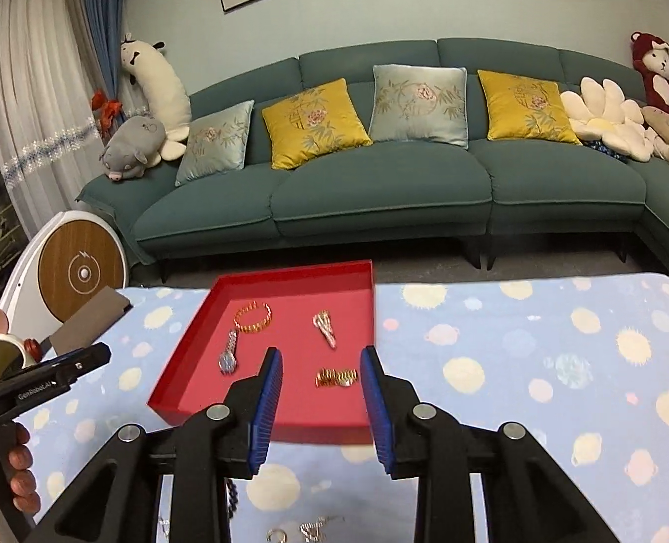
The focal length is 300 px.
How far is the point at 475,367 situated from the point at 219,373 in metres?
0.304

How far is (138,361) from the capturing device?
0.386 meters

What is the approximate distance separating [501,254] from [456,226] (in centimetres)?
31.9

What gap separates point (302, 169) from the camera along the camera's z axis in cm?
108.2

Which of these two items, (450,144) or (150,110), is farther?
(150,110)

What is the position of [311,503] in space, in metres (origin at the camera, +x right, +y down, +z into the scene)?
(-0.017, 0.200, 0.207)

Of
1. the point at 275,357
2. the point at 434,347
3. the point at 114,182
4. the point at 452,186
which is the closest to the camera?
the point at 275,357

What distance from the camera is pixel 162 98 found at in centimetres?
141.4

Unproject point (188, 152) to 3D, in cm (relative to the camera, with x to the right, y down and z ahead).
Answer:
(-72.2, -60.0, 131.7)

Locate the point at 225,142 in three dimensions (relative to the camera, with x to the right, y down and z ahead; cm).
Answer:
(-49.3, -59.6, 124.3)

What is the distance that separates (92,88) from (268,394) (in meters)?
2.071

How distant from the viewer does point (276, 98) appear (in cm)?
135.5

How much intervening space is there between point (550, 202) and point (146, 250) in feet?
5.136

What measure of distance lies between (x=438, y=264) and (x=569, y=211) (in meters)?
0.531

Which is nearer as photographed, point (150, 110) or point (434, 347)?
point (434, 347)

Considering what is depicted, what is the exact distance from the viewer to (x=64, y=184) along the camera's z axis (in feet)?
3.554

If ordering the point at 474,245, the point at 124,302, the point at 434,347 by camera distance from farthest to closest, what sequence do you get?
the point at 474,245 → the point at 124,302 → the point at 434,347

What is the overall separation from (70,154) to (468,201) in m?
1.844

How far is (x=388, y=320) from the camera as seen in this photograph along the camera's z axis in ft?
1.251

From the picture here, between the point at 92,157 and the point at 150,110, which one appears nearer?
the point at 92,157

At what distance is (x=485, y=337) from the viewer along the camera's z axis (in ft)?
1.056

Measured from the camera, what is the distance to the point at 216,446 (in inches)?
2.42

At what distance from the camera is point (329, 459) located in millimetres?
242
